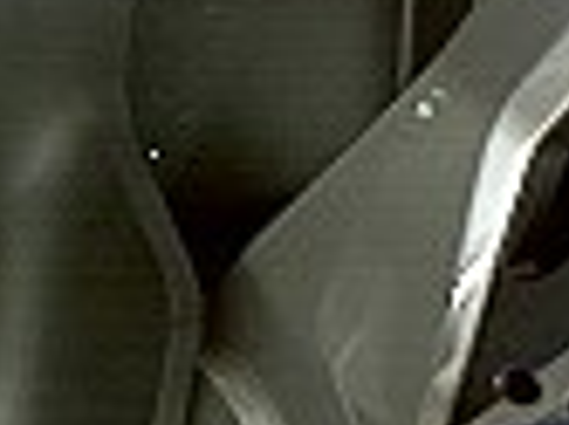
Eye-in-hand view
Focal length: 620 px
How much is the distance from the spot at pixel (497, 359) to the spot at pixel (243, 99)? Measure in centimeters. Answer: roughly 15.4 centimeters
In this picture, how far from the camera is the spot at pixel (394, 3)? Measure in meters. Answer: roughly 0.318 meters
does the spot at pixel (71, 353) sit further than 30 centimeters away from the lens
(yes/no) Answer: no
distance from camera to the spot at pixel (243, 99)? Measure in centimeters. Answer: roughly 25.7 centimeters
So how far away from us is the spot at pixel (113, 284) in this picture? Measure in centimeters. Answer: roughly 16.5 centimeters
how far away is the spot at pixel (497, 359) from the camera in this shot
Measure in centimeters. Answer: roughly 14.4 centimeters
